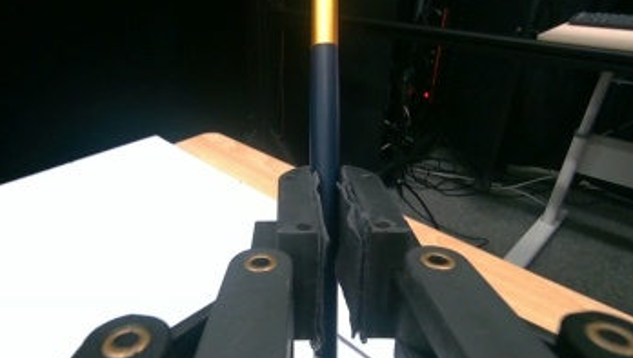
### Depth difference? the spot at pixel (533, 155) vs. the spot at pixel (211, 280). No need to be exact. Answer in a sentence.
The spot at pixel (533, 155) is farther by 1523 millimetres.

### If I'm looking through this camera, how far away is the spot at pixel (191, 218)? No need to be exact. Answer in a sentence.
I'd estimate 405 millimetres.

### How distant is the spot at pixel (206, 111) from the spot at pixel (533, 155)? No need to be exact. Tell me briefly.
About 1461 millimetres.

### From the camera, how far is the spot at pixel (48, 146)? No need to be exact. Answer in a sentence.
The camera is 990 millimetres from the spot at pixel (48, 146).

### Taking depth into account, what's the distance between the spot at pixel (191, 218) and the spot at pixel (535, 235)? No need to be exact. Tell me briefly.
approx 1437 millimetres

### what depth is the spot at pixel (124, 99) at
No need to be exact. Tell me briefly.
Estimated at 1134 millimetres.

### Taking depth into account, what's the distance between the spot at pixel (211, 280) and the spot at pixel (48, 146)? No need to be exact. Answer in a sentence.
My estimate is 918 millimetres.

